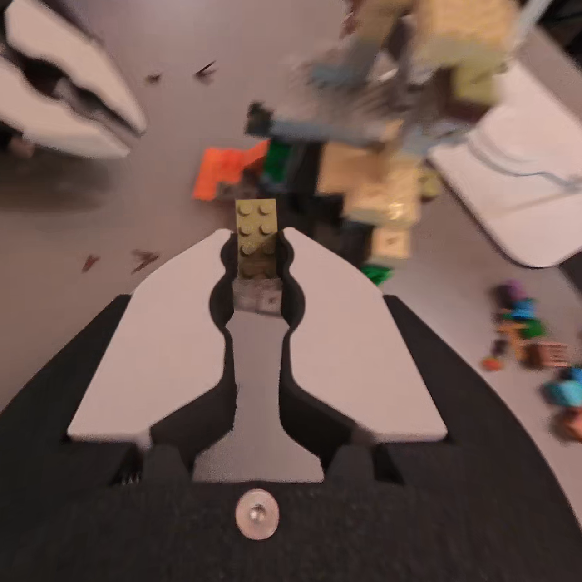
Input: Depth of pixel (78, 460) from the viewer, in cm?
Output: 5.9 cm, roughly.
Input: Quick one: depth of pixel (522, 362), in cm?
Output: 28.5 cm, roughly.
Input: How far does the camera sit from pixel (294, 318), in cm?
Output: Approximately 9.7 cm.
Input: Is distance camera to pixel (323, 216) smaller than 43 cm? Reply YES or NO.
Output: YES
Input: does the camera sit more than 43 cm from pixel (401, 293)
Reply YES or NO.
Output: NO
